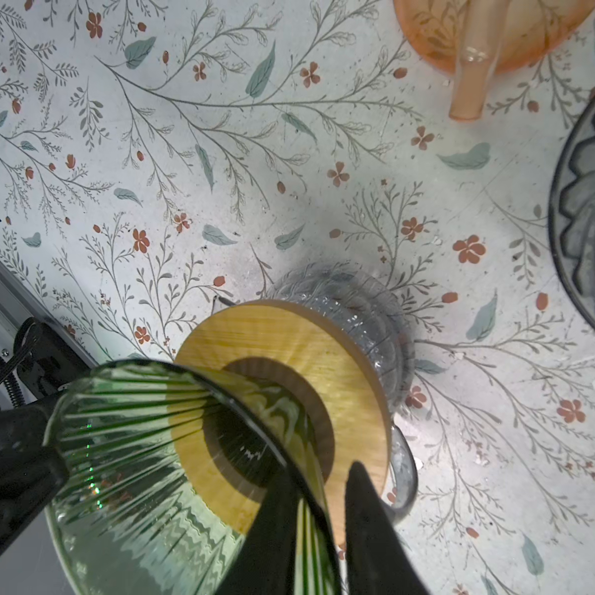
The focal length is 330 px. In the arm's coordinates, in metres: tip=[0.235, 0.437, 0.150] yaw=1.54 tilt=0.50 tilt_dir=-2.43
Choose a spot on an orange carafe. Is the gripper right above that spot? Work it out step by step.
Orange carafe: pixel (542, 21)
Going straight down, the gripper lands at: (347, 426)
Gap right in the picture: about 0.077 m
Gap up in the picture: about 0.171 m
Picture right, in the arm's axes = (cos(yaw), sin(yaw)) = (cos(1.54), sin(1.54)) = (0.031, 1.000)
Picture up, in the arm's axes = (-sin(yaw), cos(yaw)) = (-1.000, 0.031)
Move = gap right * picture right + gap up * picture up = 0.077 * (0.031, 1.000) + 0.171 * (-1.000, 0.031) = (-0.169, 0.082) m
Goal = tip + move = (0.235, 0.437) + (-0.169, 0.082) = (0.066, 0.519) m
Distance to move = sqrt((-0.169)^2 + 0.082^2) = 0.188 m
Lined up (within 0.02 m)? 0.188 >= 0.02, so no
